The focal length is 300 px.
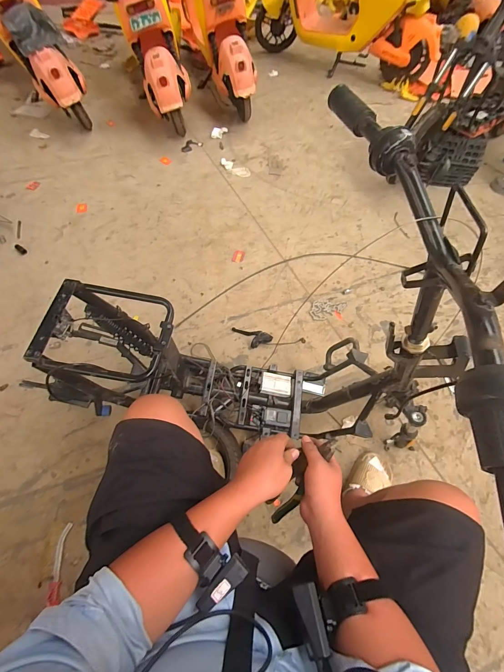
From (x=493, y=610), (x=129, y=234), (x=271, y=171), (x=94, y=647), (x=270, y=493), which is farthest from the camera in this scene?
(x=271, y=171)

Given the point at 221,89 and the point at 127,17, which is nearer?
the point at 127,17

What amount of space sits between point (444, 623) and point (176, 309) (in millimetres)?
1140

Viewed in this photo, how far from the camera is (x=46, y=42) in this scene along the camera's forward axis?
162.7 cm

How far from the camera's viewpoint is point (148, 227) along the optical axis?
1503 mm

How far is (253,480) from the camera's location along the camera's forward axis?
1.448 feet

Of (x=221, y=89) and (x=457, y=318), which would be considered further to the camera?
(x=221, y=89)

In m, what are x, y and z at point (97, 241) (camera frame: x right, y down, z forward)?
(-0.760, -0.467, 1.468)

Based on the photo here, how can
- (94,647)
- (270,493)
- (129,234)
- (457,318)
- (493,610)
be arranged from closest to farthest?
(94,647) → (270,493) → (493,610) → (457,318) → (129,234)

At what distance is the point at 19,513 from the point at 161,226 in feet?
4.180

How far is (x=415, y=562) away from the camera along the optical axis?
1.352ft

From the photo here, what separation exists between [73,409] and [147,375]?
56.4 centimetres

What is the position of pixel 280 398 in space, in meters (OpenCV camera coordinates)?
(0.097, 0.211, 1.005)

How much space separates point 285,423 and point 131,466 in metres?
0.601

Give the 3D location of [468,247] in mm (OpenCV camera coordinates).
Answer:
(1030, -421, 1421)

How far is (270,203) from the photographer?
1620 mm

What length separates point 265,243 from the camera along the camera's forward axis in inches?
57.79

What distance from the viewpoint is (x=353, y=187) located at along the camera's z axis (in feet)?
5.779

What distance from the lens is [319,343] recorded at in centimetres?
121.2

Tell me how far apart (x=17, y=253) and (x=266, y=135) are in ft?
5.282

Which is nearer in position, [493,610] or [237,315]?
[493,610]

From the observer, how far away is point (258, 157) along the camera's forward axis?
1.826 metres

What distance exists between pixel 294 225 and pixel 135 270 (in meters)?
0.814
